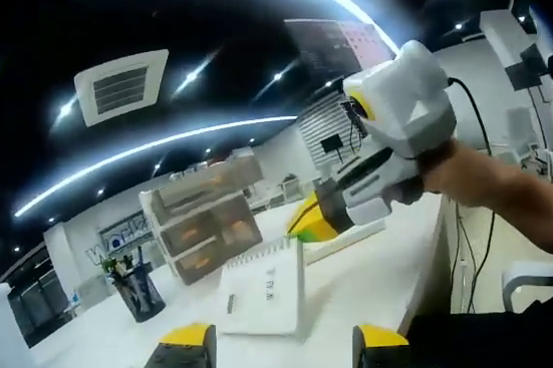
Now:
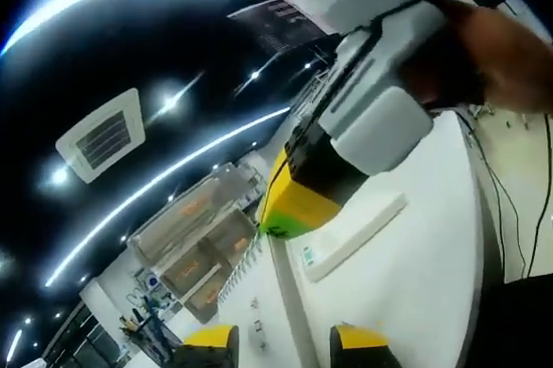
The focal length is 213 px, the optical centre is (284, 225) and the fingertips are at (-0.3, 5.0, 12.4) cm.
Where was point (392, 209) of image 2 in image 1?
[374, 228]
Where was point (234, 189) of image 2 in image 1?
[242, 178]
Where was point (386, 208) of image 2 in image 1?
[369, 226]
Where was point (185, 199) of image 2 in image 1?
[199, 172]
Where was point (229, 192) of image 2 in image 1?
[239, 179]
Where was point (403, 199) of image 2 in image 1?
[383, 223]
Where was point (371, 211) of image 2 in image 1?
[358, 228]
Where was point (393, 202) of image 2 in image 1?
[375, 223]
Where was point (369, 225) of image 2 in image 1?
[355, 234]
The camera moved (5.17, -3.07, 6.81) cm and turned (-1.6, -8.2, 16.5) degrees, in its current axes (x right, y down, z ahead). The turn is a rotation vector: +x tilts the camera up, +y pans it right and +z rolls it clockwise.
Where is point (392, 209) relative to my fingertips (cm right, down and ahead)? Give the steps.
In image 1: (374, 228)
Lens distortion: small
Corrected for the turn = (374, 228) rotated by (1.6, 8.2, -16.5) degrees = (408, 190)
Disparity in y = 190 - 209 = -19 px
Pixels from centre = 190 - 225 = -35 px
Depth = (focal length · move down - pixels from centre · move ahead) / disparity = (213 · (-3.07) - (-35) · 6.81) / (-19) = (-653.91 - (-238.35)) / (-19) = -415.56 / (-19) = 21.9 cm
Right of the camera ≈ 12.3 cm
Down from the camera ≈ -1.9 cm
From the fingertips = (right, down, depth) - fingertips = (12.3, -1.9, 21.9) - (-0.3, 5.0, 12.4) = (12.6, -6.9, 9.5) cm
If I closed now, would that point be between the fingertips? no
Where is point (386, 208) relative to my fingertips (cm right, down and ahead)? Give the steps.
In image 1: (369, 226)
Lens distortion: small
Corrected for the turn = (369, 226) rotated by (1.6, 8.2, -16.5) degrees = (402, 189)
Disparity in y = 189 - 208 = -19 px
Pixels from centre = 189 - 225 = -36 px
Depth = (focal length · move down - pixels from centre · move ahead) / disparity = (213 · (-3.07) - (-36) · 6.81) / (-19) = (-653.91 - (-245.16)) / (-19) = -408.75 / (-19) = 21.5 cm
Right of the camera ≈ 11.3 cm
Down from the camera ≈ -2.0 cm
From the fingertips = (right, down, depth) - fingertips = (11.3, -2.0, 21.5) - (-0.3, 5.0, 12.4) = (11.6, -7.0, 9.1) cm
If I closed now, would that point be between the fingertips? no
